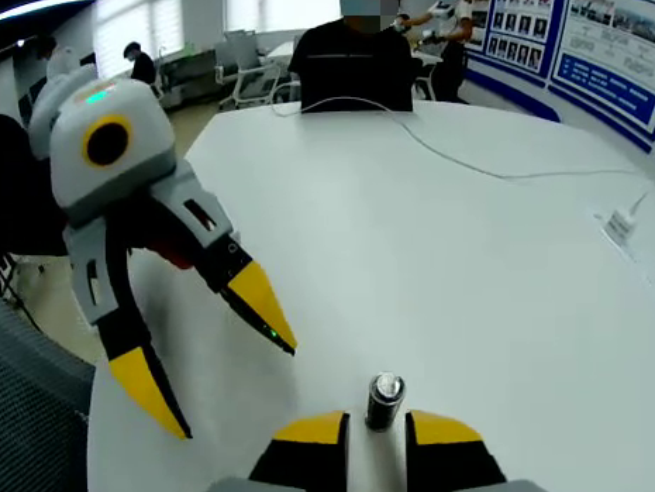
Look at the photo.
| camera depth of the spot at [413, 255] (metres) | 0.245 |
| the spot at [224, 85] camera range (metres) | 3.298 |
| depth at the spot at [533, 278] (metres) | 0.219 |
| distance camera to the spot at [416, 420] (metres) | 0.087 |
